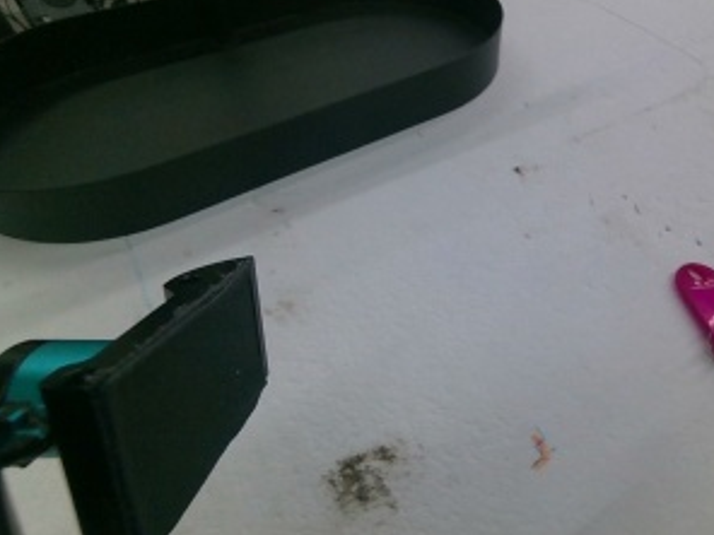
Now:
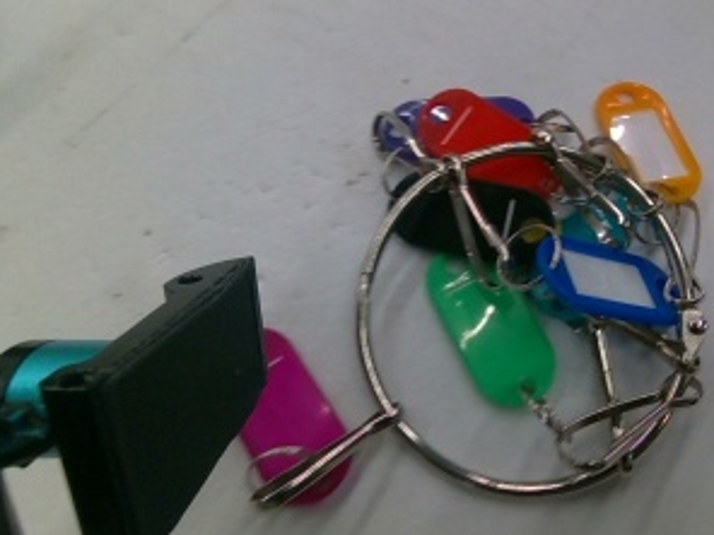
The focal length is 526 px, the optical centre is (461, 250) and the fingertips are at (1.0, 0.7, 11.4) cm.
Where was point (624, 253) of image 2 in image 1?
out of view
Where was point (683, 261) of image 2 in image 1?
out of view
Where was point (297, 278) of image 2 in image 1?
out of view
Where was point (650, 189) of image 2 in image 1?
out of view
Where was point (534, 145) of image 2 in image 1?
out of view
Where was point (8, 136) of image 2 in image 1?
[538, 125]
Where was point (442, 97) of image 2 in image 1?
out of view
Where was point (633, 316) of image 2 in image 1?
out of view
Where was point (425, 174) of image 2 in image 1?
out of view
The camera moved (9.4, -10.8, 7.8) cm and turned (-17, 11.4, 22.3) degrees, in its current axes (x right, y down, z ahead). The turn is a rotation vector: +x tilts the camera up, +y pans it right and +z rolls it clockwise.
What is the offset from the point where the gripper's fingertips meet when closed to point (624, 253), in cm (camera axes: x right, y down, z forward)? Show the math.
Same point in image 1: out of view, so can't triangulate
Estimated depth ≈ 13.9 cm
Right of the camera = (x - centre x) · depth / focal length = (624 - 461) · 13.9 / 526 = 4.3 cm
Down from the camera = (y - centre y) · depth / focal length = (253 - 250) · 13.9 / 526 = 0.1 cm
Offset = (right, down, depth) - fingertips = (4.3, 0.1, 13.9) - (1.0, 0.7, 11.4) = (3.3, -0.6, 2.5) cm
Would the fingertips close on that exact spot? no
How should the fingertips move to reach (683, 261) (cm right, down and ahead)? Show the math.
Same point in image 1: out of view, so can't triangulate
Estimated depth ≈ 12.9 cm
Right of the camera = (x - centre x) · depth / focal length = (683 - 461) · 12.9 / 526 = 5.4 cm
Down from the camera = (y - centre y) · depth / focal length = (261 - 250) · 12.9 / 526 = 0.3 cm
Offset = (right, down, depth) - fingertips = (5.4, 0.3, 12.9) - (1.0, 0.7, 11.4) = (4.4, -0.4, 1.5) cm
Would the fingertips close on that exact spot? no
